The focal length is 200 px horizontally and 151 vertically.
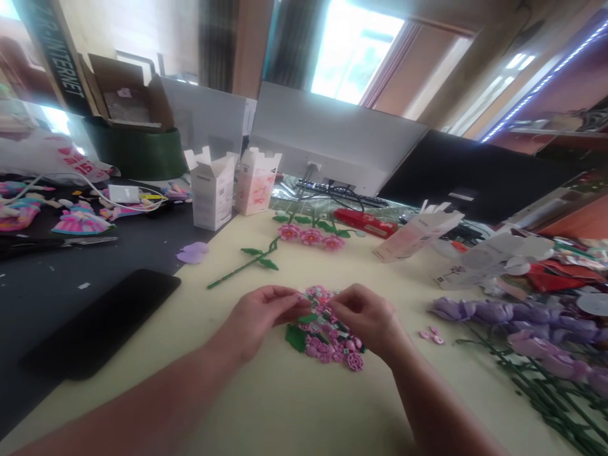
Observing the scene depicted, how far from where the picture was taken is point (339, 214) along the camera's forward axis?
0.691m

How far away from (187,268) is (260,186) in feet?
1.040

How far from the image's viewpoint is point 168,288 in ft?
1.013

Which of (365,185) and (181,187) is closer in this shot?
(181,187)

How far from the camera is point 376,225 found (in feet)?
2.145

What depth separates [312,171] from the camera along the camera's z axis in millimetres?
742

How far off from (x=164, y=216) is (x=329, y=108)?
64.9cm

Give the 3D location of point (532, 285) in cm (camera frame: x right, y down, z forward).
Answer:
(58.7, 19.6, 54.2)

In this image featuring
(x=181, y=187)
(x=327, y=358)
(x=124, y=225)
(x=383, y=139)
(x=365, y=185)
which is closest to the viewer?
(x=327, y=358)

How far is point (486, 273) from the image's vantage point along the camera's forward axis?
0.468 metres

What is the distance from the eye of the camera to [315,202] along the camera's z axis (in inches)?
30.98

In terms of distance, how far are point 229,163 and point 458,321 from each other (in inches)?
24.58

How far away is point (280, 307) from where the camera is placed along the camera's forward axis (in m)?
0.256

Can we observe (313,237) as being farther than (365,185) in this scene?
No

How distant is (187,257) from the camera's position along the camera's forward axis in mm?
373

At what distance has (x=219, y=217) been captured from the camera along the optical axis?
0.459m

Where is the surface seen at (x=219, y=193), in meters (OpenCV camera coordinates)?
(-0.176, -0.095, 0.404)

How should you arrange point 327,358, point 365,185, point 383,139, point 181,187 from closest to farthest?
point 327,358 < point 181,187 < point 383,139 < point 365,185

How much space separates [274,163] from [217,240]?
29.0 cm

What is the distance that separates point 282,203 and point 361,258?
35.9 cm

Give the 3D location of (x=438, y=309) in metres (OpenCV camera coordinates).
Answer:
(0.280, 0.225, 0.428)

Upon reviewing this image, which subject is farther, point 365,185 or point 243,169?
point 365,185

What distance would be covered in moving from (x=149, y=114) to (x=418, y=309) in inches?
41.44
